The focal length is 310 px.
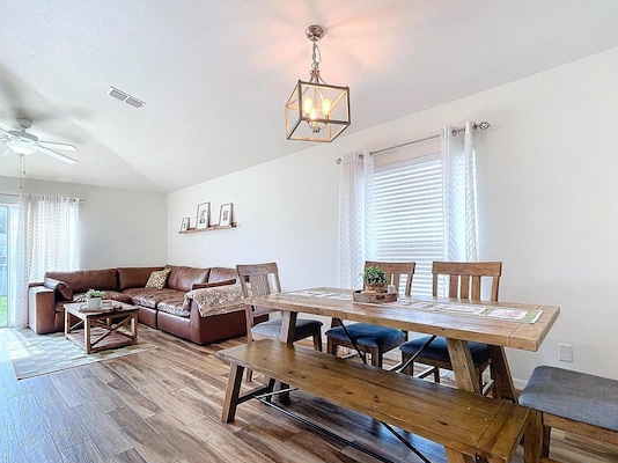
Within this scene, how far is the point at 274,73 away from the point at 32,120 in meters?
3.41

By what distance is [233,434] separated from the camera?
1.85 meters

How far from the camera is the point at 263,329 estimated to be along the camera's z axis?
101 inches

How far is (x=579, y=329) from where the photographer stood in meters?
2.16

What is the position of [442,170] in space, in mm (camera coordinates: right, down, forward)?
(1173, -524, 2765)

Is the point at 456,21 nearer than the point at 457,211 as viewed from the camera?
Yes

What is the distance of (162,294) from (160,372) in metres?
2.20

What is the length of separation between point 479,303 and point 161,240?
640 cm

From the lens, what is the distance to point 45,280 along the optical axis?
191 inches

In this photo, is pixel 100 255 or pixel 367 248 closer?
pixel 367 248

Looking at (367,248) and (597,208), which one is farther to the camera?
(367,248)

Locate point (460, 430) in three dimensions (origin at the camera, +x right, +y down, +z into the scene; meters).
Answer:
(0.57, 0.75, 1.14)

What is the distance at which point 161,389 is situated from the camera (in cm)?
251

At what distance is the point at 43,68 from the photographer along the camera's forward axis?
323cm

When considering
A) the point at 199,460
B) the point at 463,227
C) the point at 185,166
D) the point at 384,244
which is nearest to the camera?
the point at 199,460

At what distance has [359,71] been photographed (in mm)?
2746

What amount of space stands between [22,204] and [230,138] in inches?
140

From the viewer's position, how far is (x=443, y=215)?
9.03ft

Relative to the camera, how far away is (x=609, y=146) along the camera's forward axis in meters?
2.12

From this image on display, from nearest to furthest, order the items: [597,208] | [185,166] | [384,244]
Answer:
[597,208]
[384,244]
[185,166]

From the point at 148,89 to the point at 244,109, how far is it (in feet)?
3.28

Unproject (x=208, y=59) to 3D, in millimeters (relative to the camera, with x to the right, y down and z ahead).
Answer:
(-880, -1508, 2875)

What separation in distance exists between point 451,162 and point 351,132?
1247 millimetres
